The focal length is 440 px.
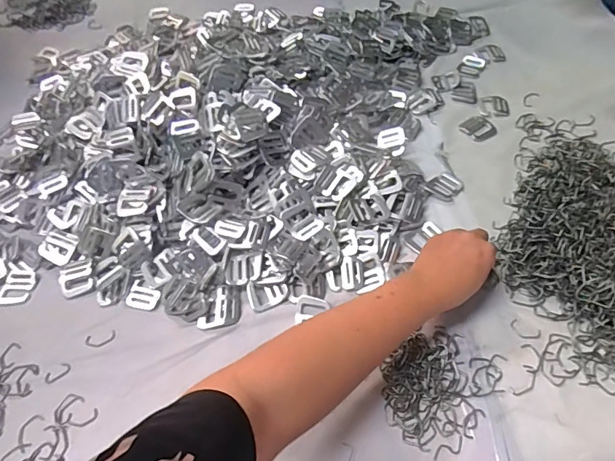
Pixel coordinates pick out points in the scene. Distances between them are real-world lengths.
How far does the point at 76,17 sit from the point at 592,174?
101.9 cm

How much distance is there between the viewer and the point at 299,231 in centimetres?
54.5

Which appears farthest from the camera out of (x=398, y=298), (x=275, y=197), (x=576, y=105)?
(x=576, y=105)

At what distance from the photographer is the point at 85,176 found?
2.084 feet

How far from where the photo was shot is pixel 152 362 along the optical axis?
1.594 ft

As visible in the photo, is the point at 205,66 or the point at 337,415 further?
the point at 205,66

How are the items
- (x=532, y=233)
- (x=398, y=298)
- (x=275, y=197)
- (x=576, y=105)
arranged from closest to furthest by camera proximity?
(x=398, y=298), (x=532, y=233), (x=275, y=197), (x=576, y=105)

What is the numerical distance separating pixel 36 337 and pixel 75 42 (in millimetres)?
673

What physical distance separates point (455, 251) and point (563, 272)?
0.141 m

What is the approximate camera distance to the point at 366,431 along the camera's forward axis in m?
0.420

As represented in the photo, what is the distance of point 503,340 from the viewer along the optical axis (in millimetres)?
455

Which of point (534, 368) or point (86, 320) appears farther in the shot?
point (86, 320)

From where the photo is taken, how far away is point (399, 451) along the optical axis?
40.6 centimetres

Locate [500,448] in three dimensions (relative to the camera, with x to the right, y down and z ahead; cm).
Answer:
(18.5, 20.9, 39.4)

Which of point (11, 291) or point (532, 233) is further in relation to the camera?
point (11, 291)

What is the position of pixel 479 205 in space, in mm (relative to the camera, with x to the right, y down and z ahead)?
(228, -32, 574)

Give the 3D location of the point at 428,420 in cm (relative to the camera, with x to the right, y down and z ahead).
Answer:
(12.0, 18.9, 41.7)

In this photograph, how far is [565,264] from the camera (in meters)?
0.469

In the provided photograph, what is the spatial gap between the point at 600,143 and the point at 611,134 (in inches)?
1.11

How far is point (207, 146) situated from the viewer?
59.3cm

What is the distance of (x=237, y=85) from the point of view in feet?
2.117

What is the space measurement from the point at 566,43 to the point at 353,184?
0.504 m

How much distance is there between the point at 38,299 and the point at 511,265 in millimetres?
573
